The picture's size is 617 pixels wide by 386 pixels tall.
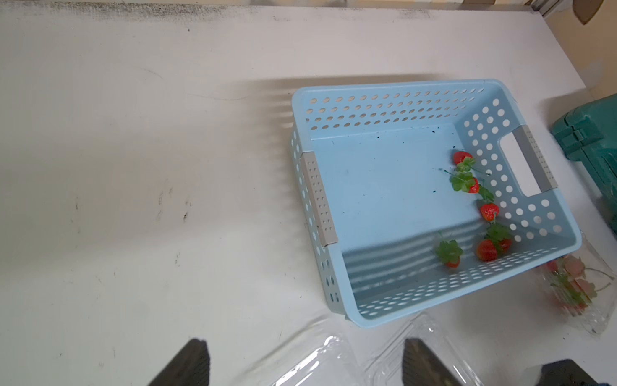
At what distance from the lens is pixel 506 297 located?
0.355 m

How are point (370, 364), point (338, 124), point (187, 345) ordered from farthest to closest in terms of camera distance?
1. point (338, 124)
2. point (370, 364)
3. point (187, 345)

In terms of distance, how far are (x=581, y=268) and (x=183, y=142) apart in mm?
499

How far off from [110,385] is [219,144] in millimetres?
229

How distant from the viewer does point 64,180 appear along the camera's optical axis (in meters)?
0.268

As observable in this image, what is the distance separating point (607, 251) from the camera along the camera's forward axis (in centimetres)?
43.4

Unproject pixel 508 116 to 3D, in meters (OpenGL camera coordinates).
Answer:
(0.256, 0.092, -0.362)

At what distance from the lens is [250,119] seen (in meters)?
0.344

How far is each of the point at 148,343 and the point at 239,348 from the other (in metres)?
0.078

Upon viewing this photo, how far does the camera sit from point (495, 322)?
1.111 feet

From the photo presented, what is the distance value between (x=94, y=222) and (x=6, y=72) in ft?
0.593

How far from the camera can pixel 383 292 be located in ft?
1.028

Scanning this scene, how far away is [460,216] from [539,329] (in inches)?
6.24

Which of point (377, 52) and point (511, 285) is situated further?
point (377, 52)

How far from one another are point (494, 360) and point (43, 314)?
1.477 feet

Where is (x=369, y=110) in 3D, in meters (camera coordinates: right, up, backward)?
(0.074, 0.093, -0.339)

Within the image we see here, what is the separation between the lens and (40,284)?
0.237m

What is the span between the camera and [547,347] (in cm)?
34.8

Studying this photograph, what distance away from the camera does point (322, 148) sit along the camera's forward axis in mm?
356

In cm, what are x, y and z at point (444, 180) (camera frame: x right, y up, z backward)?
(18.7, 1.6, -38.9)

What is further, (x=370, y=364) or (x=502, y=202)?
(x=502, y=202)

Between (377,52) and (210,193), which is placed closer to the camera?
(210,193)

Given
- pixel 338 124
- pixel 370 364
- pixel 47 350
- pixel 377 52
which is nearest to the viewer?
pixel 47 350
